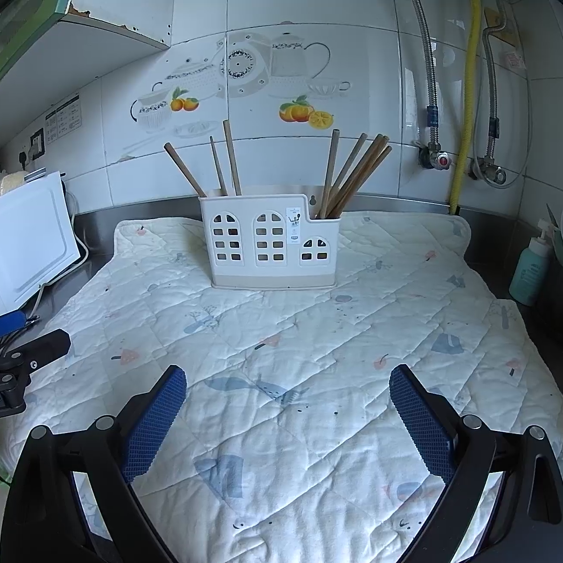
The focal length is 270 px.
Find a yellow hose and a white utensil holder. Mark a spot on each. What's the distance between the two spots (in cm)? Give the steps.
Yellow hose: at (468, 143), depth ≈ 35.8 cm
White utensil holder: at (266, 241), depth ≈ 35.8 cm
Offset in the image plane ≈ 43.3 cm
Depth offset = 35.8 − 35.8 = 0.0 cm
Distance = √(offset in the image plane² + depth offset²) = √(43.3² + 0.0²) = 43.3 cm
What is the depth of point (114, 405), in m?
0.216
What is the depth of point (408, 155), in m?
0.423
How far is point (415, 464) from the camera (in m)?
0.165
